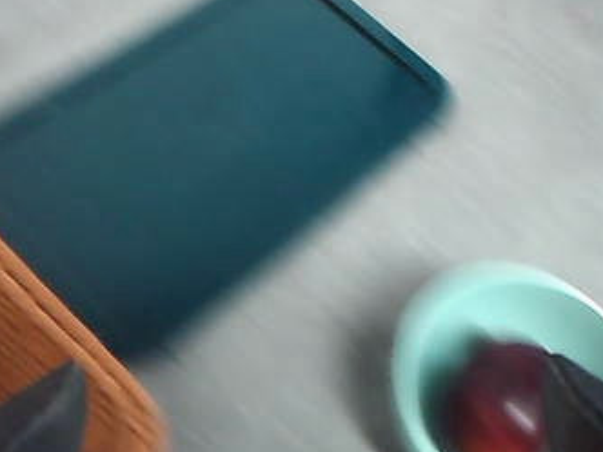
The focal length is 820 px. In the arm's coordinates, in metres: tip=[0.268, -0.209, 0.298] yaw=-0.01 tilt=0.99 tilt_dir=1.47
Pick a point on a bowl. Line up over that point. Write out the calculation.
Bowl: pixel (434, 347)
Spot straight below the gripper: below the image
Offset right in the image ≈ 0.089 m
Offset up in the image ≈ 0.126 m
Image right, in the arm's axes = (cos(yaw), sin(yaw)) = (cos(-0.01), sin(-0.01)) = (1.000, -0.010)
Image up, in the arm's axes = (-sin(yaw), cos(yaw)) = (0.010, 1.000)
Move = offset right * image right + offset up * image up = 0.089 * (1.000, -0.010) + 0.126 * (0.010, 1.000) = (0.090, 0.125) m
Target = tip + move = (0.268, -0.209) + (0.090, 0.125) = (0.358, -0.084) m
Distance to move = sqrt(0.090^2 + 0.125^2) = 0.154 m
Lined up already (within 0.02 m)? 0.154 >= 0.02, so no
